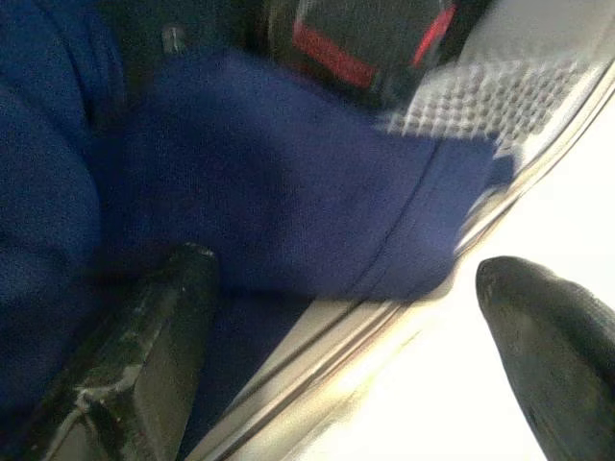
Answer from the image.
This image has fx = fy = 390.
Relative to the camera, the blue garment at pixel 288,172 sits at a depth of 4.1 inches.
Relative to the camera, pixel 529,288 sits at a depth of 3.1 inches.
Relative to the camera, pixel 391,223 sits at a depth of 4.4 inches.
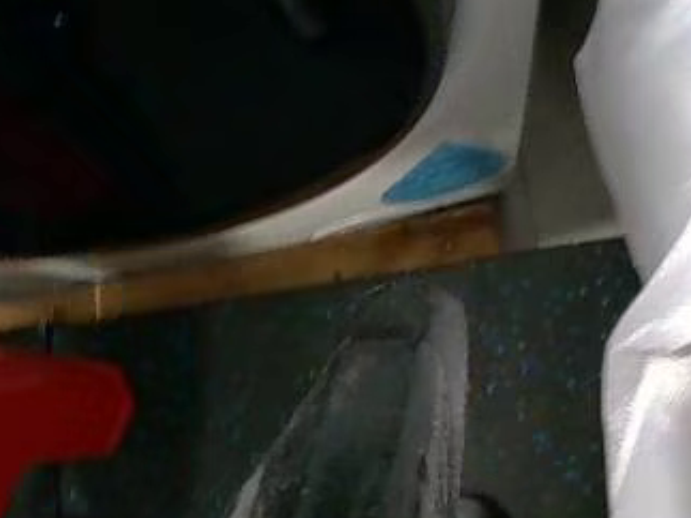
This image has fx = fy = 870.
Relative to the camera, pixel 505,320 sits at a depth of 25.4 inches.
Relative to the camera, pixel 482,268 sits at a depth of 26.0 inches.
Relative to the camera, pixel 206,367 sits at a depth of 27.2 inches.
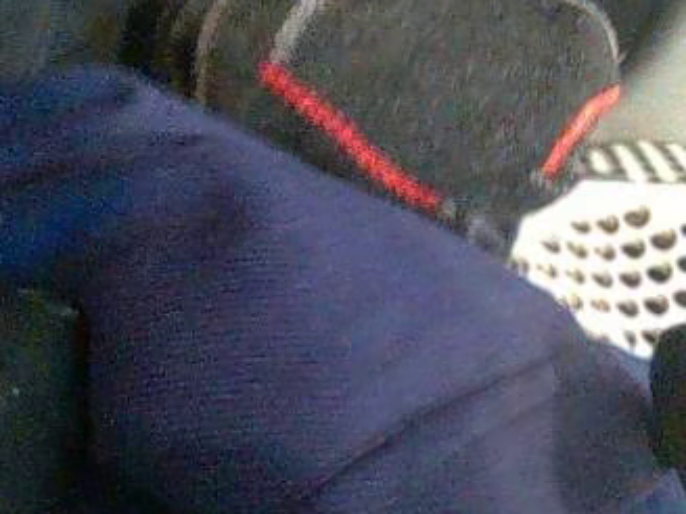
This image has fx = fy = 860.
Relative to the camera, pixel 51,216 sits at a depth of 3.7 inches.
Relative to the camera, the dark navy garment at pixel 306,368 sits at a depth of 3.2 inches.
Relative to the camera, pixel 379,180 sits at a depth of 4.6 inches.
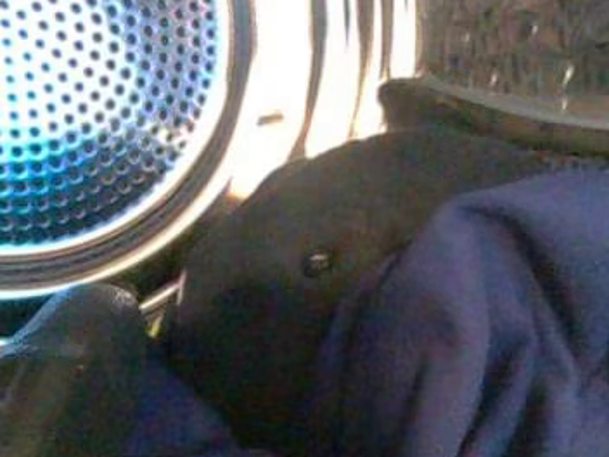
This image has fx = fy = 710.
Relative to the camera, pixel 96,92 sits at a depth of 20.7 inches.
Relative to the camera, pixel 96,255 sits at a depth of 21.3 inches.
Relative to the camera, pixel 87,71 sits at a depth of 20.5 inches.
